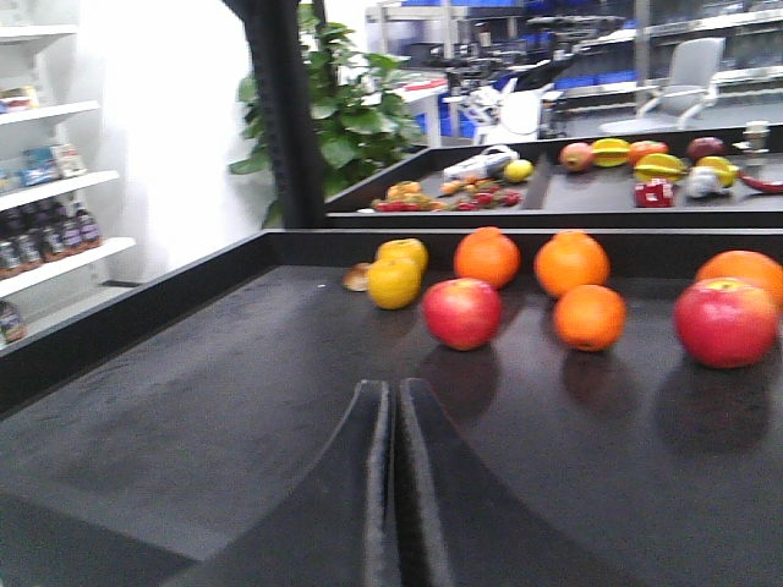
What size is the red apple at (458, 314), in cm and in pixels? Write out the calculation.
True size ≈ 9.4 cm
Edges: (423, 314), (500, 314)
Apparent size = 500 - 423 = 77 px
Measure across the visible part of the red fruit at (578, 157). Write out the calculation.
True size ≈ 8.5 cm
Edges: (559, 157), (593, 157)
Apparent size = 593 - 559 = 34 px
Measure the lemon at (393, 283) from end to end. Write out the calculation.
True size ≈ 7.9 cm
Edges: (367, 283), (420, 283)
Apparent size = 420 - 367 = 53 px
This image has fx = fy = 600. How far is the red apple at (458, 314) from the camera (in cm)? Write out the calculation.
Distance from the camera = focal length × true size / apparent size = 600 × 9.4 / 77 = 73.2 cm
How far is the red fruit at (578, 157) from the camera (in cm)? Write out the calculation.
Distance from the camera = focal length × true size / apparent size = 600 × 8.5 / 34 = 150.0 cm
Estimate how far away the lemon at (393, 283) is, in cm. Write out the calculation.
Distance from the camera = focal length × true size / apparent size = 600 × 7.9 / 53 = 89.4 cm
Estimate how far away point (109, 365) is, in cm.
85.8
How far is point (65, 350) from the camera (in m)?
0.832
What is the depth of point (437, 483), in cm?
8.0
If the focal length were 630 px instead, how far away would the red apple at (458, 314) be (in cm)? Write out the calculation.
Distance from the camera = focal length × true size / apparent size = 630 × 9.4 / 77 = 76.9 cm
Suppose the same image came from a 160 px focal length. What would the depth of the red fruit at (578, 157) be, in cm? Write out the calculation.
Distance from the camera = focal length × true size / apparent size = 160 × 8.5 / 34 = 40.0 cm
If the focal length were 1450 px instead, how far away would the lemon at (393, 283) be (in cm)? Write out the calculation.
Distance from the camera = focal length × true size / apparent size = 1450 × 7.9 / 53 = 216.1 cm
